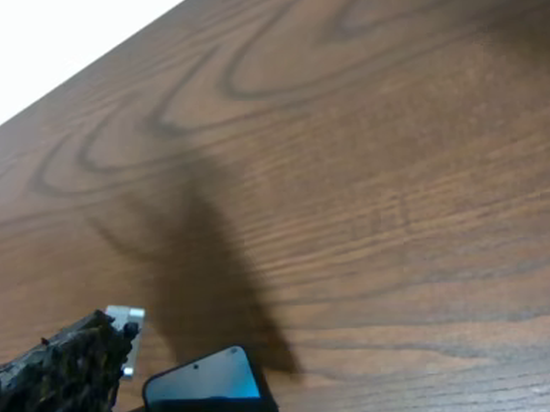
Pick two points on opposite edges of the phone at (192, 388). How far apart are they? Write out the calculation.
True size ≈ 8.3 cm
Edges: (144, 388), (267, 388)
Apparent size = 267 - 144 = 123 px
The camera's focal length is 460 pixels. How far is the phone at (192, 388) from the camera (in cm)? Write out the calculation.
Distance from the camera = focal length * true size / apparent size = 460 * 8.3 / 123 = 31.0 cm
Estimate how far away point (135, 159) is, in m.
0.438
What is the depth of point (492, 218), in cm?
27.5
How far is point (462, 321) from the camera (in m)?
0.276
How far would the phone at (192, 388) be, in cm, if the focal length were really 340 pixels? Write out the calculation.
Distance from the camera = focal length * true size / apparent size = 340 * 8.3 / 123 = 22.9 cm
